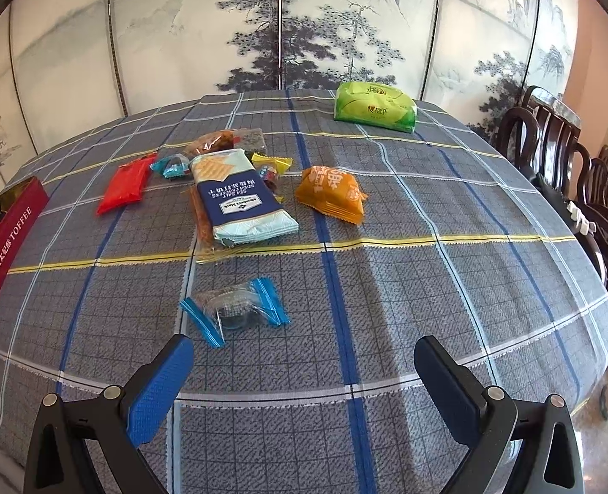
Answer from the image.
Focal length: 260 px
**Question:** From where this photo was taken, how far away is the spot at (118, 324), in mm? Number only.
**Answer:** 147

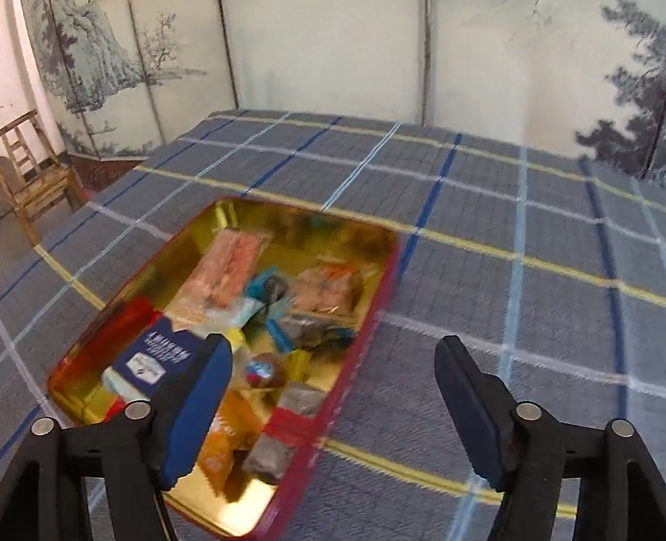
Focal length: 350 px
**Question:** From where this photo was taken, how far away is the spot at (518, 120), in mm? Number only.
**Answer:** 579

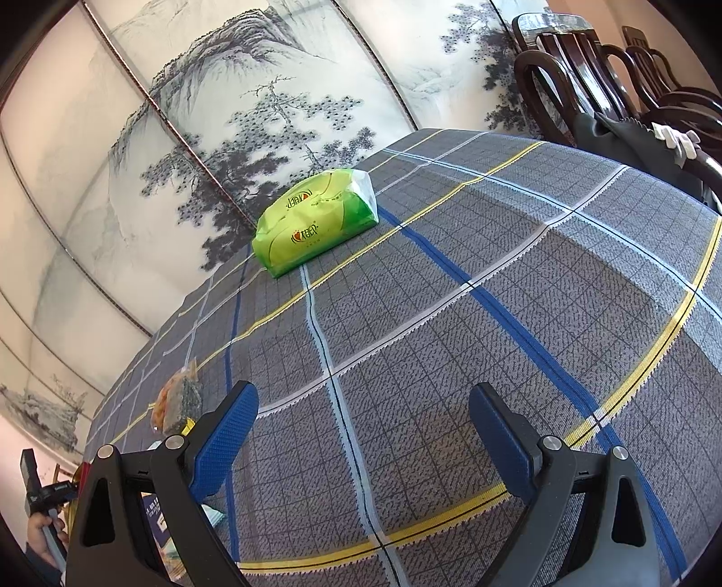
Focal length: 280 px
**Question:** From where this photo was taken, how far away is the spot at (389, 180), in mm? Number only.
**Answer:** 342

